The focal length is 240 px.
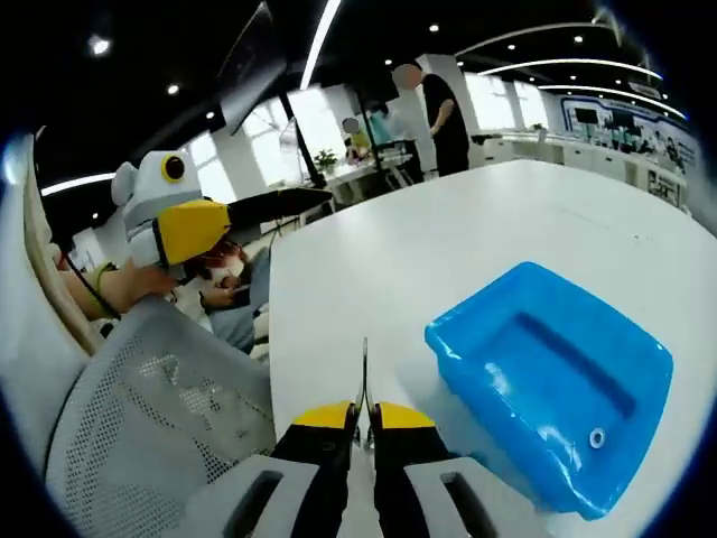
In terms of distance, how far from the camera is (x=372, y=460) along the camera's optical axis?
13.1 cm

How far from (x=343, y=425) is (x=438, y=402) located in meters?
0.105

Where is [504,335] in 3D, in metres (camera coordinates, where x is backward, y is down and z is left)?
(-0.176, 0.042, -0.124)

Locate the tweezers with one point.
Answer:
(364, 380)

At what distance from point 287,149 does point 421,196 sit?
0.556 metres

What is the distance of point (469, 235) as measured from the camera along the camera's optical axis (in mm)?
342

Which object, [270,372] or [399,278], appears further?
[399,278]

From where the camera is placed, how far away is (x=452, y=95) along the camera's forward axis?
1256mm

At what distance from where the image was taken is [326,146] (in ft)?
11.357

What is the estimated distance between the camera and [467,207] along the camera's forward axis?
0.441 metres

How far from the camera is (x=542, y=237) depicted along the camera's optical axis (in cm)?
27.8

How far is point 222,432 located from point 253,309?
736 mm

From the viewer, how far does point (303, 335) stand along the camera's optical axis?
26.7 centimetres

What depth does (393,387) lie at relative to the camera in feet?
0.586

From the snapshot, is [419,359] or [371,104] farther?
[371,104]

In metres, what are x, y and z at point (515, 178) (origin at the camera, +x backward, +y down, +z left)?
(-0.549, -0.329, -0.465)

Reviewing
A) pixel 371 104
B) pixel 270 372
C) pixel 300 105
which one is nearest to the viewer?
pixel 270 372

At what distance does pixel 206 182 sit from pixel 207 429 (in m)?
4.363
